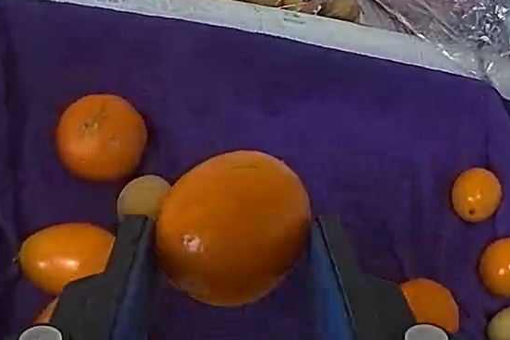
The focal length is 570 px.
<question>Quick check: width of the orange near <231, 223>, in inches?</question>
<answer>1.2 inches.</answer>
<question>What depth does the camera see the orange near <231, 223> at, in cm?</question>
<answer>11.0 centimetres.</answer>
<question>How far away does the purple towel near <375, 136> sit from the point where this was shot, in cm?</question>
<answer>33.8 centimetres.</answer>
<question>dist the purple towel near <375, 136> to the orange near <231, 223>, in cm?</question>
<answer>24.4 centimetres.</answer>
